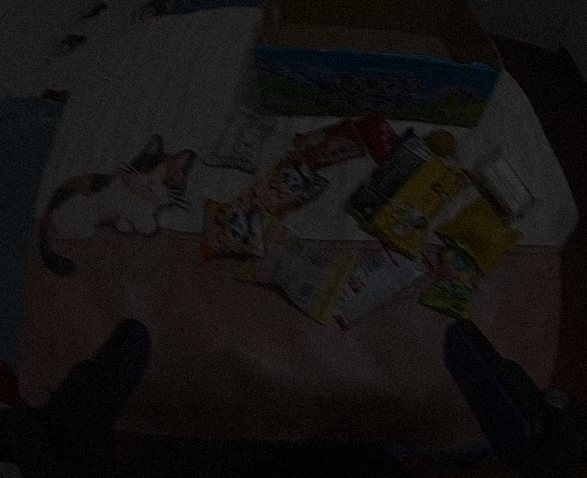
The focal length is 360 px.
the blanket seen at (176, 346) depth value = 386 mm
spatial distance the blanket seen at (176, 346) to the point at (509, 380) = 372 mm
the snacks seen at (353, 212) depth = 410 mm
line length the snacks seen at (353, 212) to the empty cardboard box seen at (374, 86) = 155 mm
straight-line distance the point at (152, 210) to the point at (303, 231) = 194 mm
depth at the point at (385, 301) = 390 mm
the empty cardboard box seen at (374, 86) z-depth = 399 mm
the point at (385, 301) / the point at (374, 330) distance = 34 mm
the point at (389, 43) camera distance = 534 mm
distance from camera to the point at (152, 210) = 435 mm
